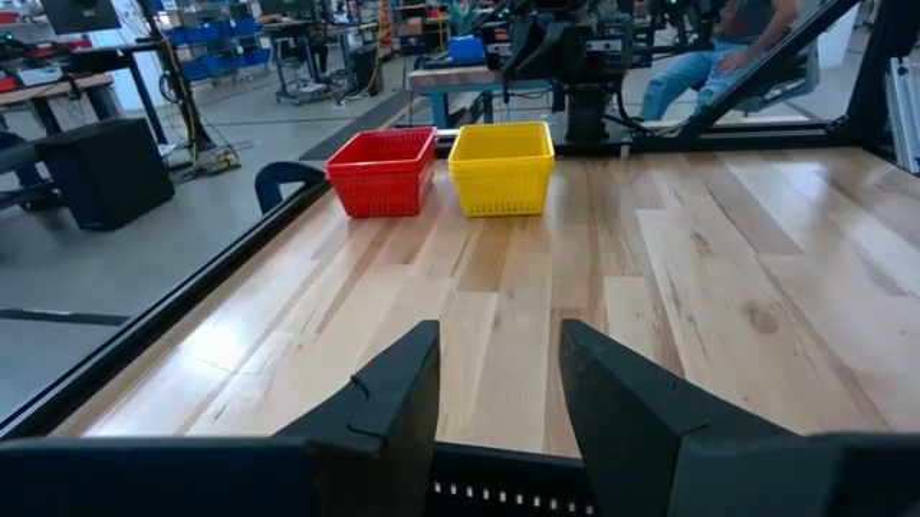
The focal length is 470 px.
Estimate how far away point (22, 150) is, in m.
2.979
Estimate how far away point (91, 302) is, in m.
2.284
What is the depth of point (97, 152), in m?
2.965
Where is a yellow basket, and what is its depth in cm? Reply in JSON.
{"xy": [483, 165], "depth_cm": 50.2}
